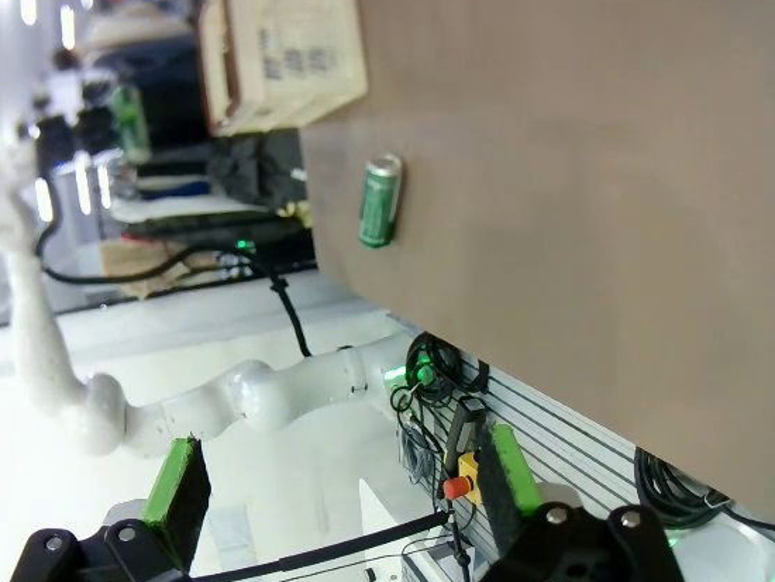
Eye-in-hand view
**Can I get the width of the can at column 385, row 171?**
roughly 4.9 cm

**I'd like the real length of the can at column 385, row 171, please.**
roughly 13.5 cm

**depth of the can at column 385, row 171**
roughly 66.6 cm

